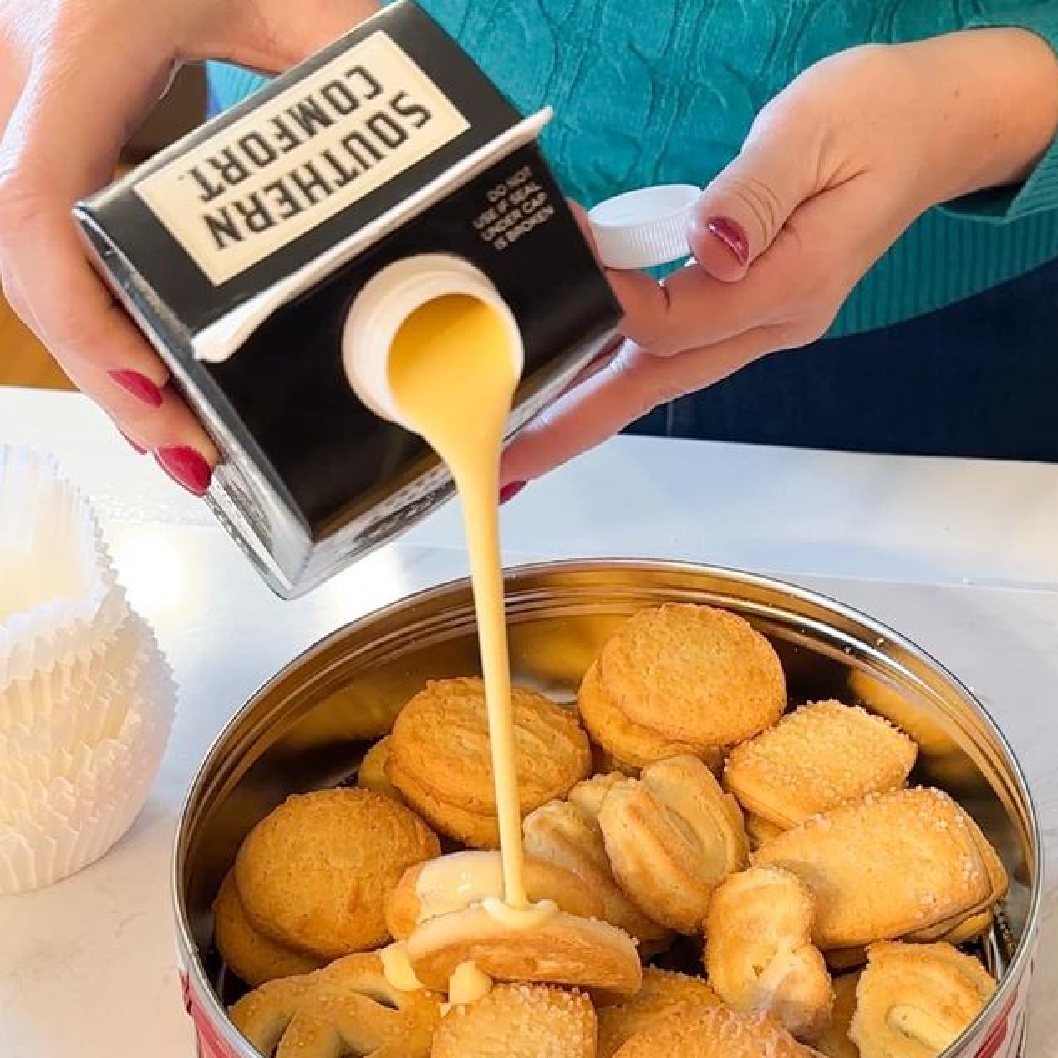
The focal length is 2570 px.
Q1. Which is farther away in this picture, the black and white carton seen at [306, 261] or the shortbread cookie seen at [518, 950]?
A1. The shortbread cookie

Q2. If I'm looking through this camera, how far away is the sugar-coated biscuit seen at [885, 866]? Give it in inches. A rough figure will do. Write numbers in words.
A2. Twenty-five inches

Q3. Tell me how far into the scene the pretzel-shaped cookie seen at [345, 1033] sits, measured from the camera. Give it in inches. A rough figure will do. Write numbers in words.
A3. Twenty-four inches

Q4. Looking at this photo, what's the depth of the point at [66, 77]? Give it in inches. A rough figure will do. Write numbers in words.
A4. Twenty-three inches

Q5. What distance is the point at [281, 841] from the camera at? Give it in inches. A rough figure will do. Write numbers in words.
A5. Twenty-five inches

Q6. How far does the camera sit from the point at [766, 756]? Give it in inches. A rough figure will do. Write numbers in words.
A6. Twenty-six inches

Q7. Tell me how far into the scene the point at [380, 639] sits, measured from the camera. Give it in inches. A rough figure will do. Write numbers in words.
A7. Twenty-seven inches

